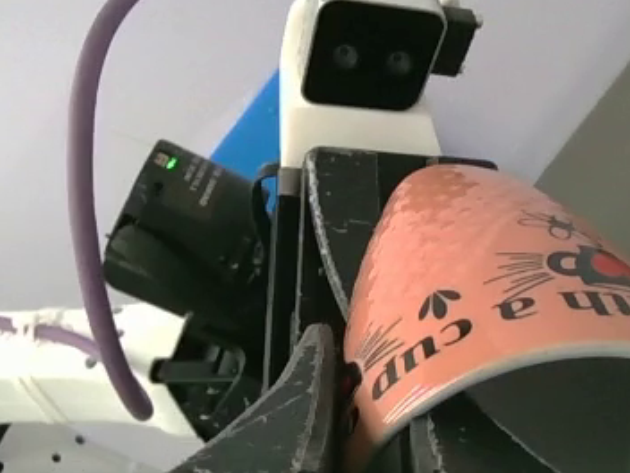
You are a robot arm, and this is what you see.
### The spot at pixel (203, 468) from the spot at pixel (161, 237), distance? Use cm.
22.8cm.

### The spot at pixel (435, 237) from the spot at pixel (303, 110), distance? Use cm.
12.0cm.

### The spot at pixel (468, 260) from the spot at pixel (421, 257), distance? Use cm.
1.2cm.

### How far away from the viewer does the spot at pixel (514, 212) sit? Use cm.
13.1cm.

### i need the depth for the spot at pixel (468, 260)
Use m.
0.117m.

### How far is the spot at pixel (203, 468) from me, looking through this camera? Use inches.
3.1in.

